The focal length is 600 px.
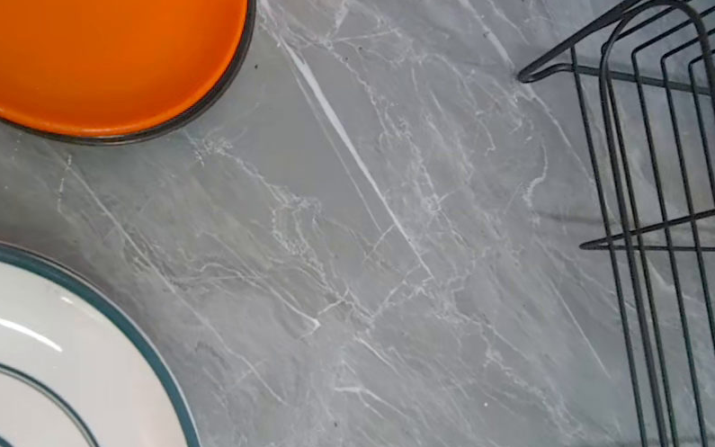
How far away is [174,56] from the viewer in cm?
25.5

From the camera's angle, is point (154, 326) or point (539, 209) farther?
point (539, 209)

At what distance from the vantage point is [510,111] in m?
0.370

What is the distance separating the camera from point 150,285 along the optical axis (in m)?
0.245

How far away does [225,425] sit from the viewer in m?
0.248

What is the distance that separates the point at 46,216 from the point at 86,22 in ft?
0.257

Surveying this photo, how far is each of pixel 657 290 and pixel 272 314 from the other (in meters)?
0.256

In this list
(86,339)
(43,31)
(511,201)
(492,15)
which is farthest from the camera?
(492,15)

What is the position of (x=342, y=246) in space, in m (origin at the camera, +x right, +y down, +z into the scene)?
(-0.010, 0.011, 0.294)

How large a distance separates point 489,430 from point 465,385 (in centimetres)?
2.4

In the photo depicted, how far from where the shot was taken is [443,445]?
0.299 m

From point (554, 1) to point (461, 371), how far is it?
0.239 m

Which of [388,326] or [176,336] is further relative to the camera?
[388,326]

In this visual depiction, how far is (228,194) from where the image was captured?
271 mm

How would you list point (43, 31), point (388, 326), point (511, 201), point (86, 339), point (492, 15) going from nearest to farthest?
point (86, 339) → point (43, 31) → point (388, 326) → point (511, 201) → point (492, 15)

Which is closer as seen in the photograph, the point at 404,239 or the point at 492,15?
the point at 404,239

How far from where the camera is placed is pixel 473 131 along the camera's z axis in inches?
13.84

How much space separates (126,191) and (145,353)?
0.079 metres

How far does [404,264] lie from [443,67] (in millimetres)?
113

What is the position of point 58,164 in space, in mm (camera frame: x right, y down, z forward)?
(-125, -23, 237)

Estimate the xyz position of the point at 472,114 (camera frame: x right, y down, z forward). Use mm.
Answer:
(62, -58, 354)

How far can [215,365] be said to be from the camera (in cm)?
25.1

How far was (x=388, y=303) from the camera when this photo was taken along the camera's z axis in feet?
0.983
